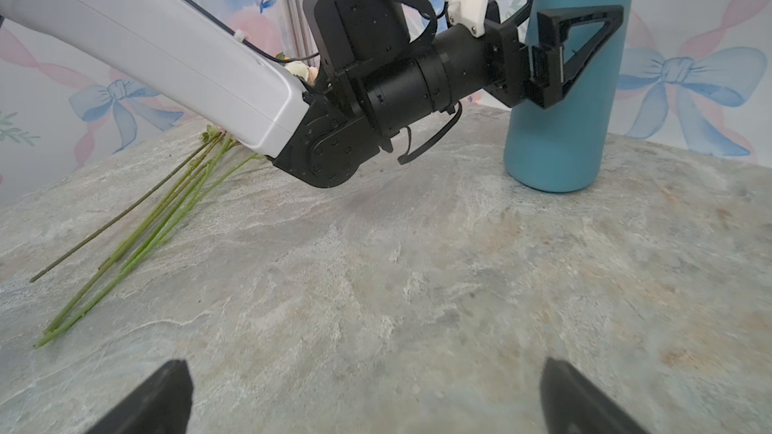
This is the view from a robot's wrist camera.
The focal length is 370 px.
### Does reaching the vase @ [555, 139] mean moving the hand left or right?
The vase @ [555, 139] lies to the gripper's right.

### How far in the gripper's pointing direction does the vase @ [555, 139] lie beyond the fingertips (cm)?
Measured along the approach axis, the fingertips are short of the vase @ [555, 139] by 28.1 centimeters.

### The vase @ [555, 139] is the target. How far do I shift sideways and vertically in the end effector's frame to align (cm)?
To line the gripper up with the vase @ [555, 139] in its own frame, it should move 19.4 centimeters to the right and 5.7 centimeters down.

